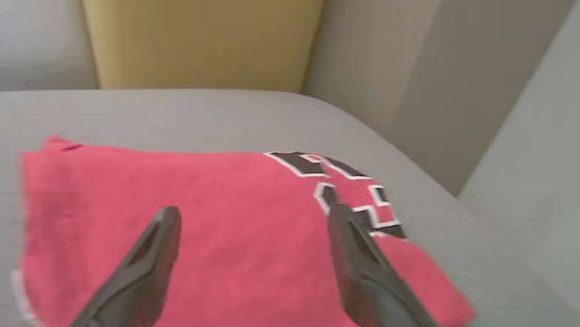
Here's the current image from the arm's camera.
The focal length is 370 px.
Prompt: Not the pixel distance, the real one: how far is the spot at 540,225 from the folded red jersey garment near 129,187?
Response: 65.8 cm

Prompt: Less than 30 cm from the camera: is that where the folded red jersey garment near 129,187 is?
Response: yes

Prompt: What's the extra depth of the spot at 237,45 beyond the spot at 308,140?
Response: 15.2 cm

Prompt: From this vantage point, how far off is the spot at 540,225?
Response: 61.5 cm

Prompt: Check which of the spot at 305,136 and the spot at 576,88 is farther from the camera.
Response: the spot at 576,88

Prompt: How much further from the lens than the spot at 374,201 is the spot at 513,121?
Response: 38.8 cm

